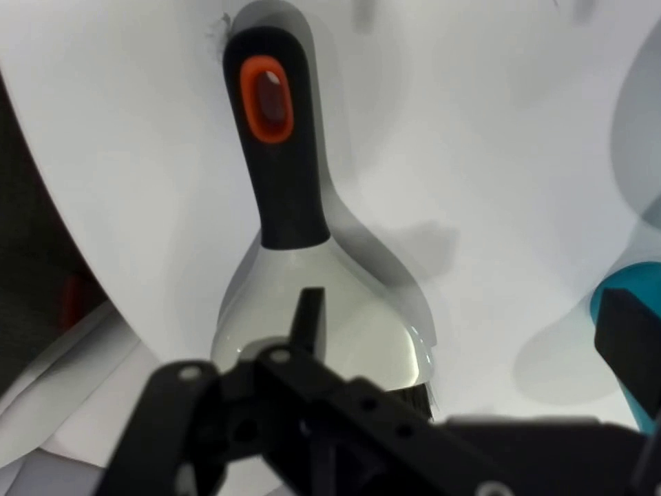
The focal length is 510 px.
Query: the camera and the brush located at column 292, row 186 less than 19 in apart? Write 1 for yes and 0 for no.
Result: 1
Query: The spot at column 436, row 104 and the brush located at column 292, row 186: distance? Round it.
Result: Around 3 in
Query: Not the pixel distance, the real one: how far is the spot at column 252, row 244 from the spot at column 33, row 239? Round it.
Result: Around 41 in
